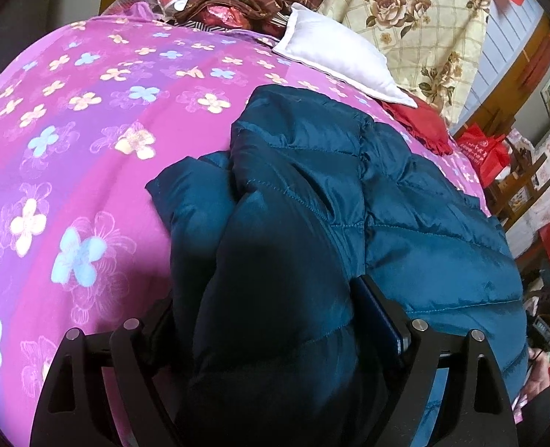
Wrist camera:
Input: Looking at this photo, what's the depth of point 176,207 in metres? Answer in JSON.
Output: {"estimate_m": 0.108}
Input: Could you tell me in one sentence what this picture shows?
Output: A dark blue-teal padded garment is bunched up on a bright purple-pink flowered cover, with black gripper fingers in front of it and a white pillow behind.
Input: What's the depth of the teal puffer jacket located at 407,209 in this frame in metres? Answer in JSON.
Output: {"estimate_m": 0.138}
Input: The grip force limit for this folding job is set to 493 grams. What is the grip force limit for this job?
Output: 493 grams
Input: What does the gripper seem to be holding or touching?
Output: The dark blue-teal padded garment
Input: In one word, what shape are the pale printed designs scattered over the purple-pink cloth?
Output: Flowers
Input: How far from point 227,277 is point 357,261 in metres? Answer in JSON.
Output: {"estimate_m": 0.072}
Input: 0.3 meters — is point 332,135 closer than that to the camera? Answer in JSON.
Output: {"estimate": true}
